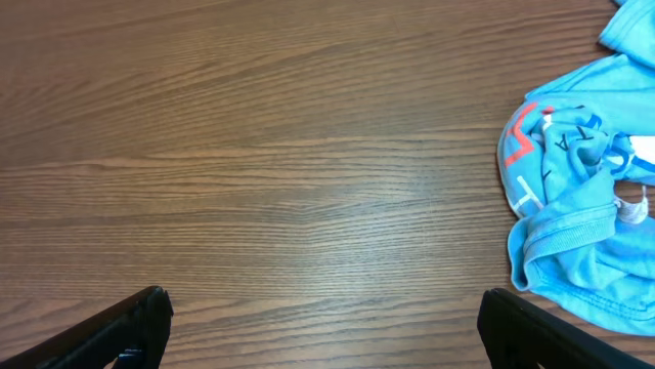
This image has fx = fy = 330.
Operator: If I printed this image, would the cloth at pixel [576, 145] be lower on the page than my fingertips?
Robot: No.
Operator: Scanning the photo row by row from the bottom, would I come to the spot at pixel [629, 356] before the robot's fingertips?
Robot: Yes.
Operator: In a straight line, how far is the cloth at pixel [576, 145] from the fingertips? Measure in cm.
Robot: 25.6 centimeters, roughly.
